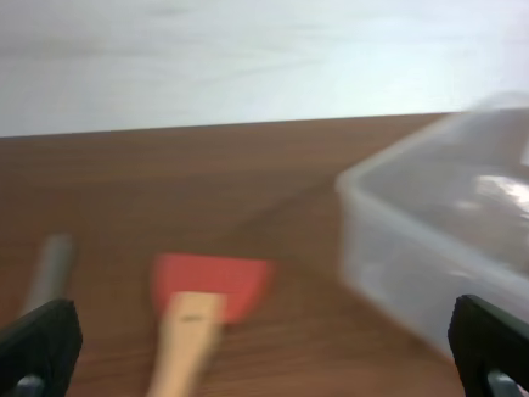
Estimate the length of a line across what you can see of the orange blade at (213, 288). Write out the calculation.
True size ≈ 8.7 cm
Opposite edges: (155, 284), (260, 292)
Apparent size = sqrt((260 - 155)^2 + (292 - 284)^2) = 105 px
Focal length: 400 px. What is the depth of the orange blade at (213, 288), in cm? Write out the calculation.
Depth = focal length * true size / apparent size = 400 * 8.7 / 105 = 33.1 cm
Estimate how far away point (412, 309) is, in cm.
29.4
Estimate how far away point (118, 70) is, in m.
0.566
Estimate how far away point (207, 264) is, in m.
0.344
